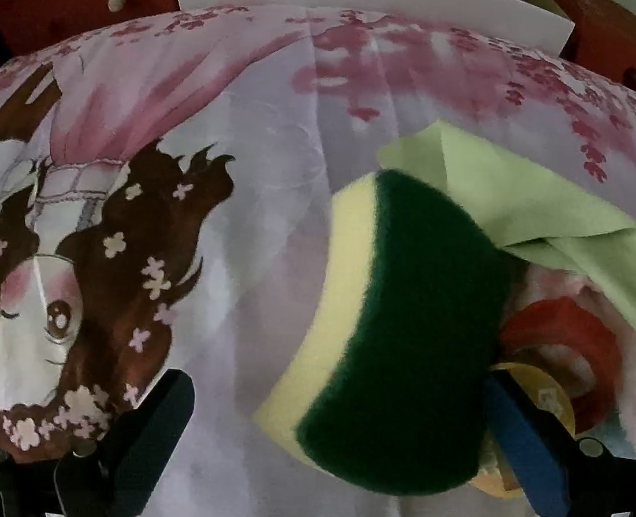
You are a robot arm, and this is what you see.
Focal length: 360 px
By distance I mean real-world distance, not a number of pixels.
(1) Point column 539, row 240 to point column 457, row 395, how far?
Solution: Close to 2.8 inches.
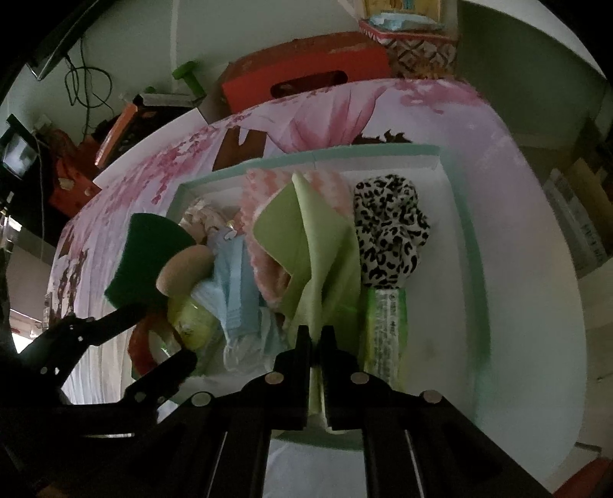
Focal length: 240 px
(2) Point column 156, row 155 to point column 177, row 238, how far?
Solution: Close to 13.7 inches.
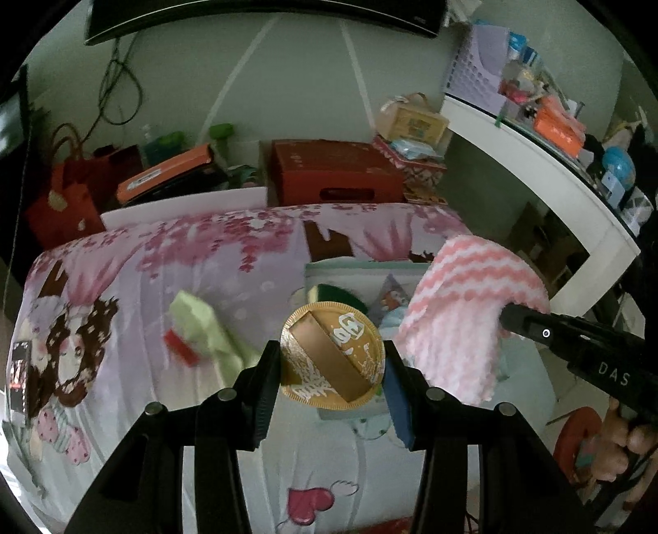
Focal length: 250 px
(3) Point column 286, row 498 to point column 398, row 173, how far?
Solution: Close to 28.9 inches.
